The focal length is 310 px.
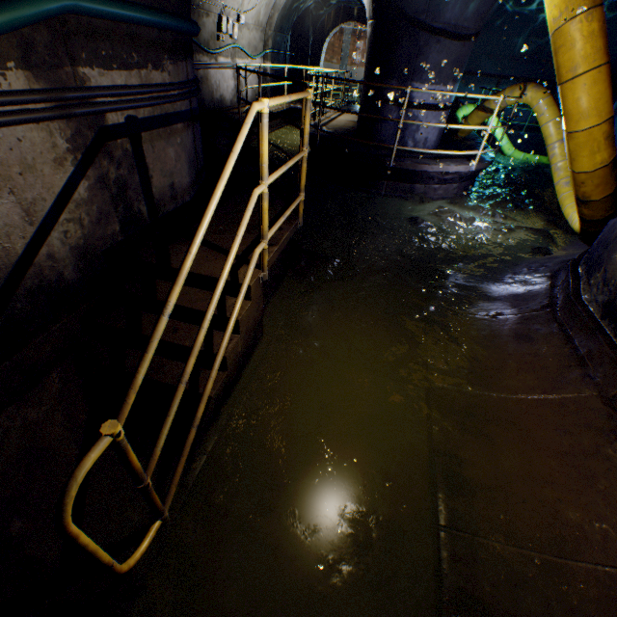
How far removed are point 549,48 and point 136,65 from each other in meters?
15.6

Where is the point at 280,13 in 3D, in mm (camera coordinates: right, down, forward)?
(-1110, -11494, 12039)

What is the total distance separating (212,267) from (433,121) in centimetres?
710

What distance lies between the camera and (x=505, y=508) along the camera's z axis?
2137 millimetres

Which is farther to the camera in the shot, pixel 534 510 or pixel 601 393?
pixel 601 393

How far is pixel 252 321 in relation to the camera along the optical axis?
108 inches

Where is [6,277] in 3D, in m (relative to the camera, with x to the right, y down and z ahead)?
(-2.00, -0.21, 2.04)

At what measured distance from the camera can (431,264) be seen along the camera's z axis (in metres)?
5.11

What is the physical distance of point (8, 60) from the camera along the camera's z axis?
69.9 inches

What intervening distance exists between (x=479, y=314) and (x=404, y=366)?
1328 mm

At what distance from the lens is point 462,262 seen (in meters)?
4.98

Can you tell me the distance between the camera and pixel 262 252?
2582 mm

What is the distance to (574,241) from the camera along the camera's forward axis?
19.1 ft

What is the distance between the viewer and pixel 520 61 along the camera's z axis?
1194 cm

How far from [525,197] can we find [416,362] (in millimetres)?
6856

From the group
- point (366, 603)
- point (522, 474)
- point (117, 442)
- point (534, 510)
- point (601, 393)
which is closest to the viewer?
point (117, 442)

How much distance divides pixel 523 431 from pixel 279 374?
2.18 metres

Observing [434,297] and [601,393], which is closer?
[601,393]

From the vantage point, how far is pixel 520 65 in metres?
12.0

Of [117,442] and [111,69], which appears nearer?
[117,442]

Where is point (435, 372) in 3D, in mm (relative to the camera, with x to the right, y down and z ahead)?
(1274, 644, 3100)

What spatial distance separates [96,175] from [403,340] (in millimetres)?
3370

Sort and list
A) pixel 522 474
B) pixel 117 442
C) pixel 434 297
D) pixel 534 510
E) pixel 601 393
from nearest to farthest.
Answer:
pixel 117 442
pixel 534 510
pixel 522 474
pixel 601 393
pixel 434 297
